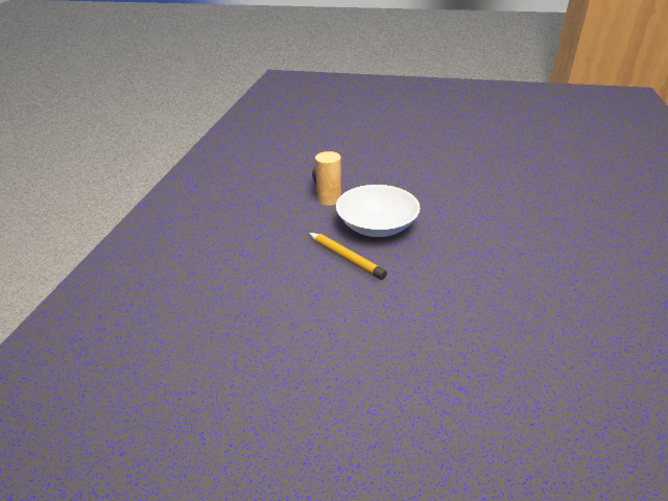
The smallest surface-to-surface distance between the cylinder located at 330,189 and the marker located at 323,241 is 8.3 centimetres.
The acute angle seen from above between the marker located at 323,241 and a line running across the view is 44°.
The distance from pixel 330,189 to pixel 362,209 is 5.6 centimetres.
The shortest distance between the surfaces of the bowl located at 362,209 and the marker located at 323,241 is 2.9 centimetres.
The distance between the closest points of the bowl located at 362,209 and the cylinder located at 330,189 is 2.5 centimetres.
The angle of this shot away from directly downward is 53°.
